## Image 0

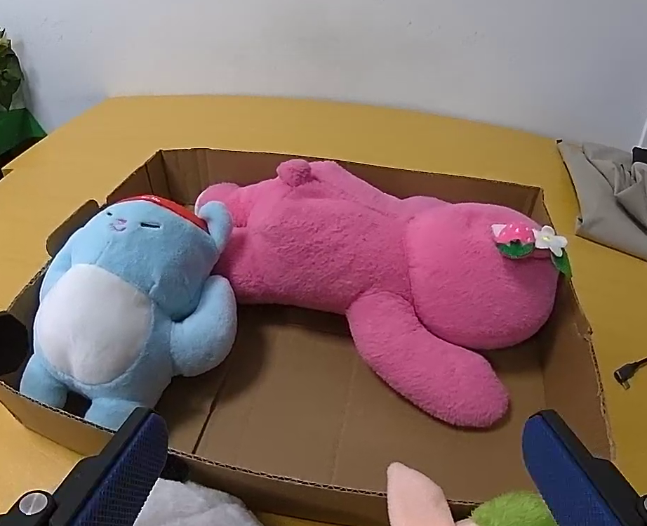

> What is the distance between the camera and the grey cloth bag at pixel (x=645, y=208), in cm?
Roughly 48.9 centimetres.
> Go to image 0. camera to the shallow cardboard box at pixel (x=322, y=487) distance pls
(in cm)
Roughly 19.7 centimetres.
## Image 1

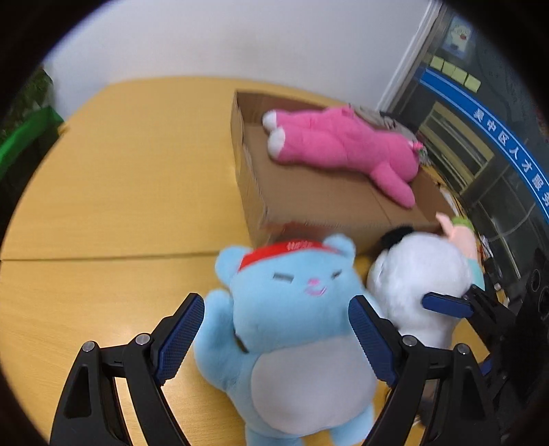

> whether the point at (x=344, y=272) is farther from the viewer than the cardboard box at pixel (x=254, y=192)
No.
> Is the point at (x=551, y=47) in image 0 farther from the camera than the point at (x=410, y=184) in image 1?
Yes.
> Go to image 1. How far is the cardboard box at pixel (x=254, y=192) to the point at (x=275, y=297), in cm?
Roughly 10.5 centimetres.
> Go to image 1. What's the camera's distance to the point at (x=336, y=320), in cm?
Roughly 14.1 centimetres.
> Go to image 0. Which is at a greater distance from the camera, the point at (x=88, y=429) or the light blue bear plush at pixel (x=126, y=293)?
The light blue bear plush at pixel (x=126, y=293).
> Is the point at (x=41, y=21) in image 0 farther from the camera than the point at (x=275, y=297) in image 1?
Yes.
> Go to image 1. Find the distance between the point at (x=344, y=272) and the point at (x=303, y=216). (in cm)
Roughly 14.0 centimetres.
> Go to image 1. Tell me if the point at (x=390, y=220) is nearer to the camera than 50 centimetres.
Yes.
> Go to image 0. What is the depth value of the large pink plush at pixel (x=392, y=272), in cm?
Roughly 32.3 centimetres.
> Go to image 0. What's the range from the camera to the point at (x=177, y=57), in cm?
Roughly 88.7 centimetres.
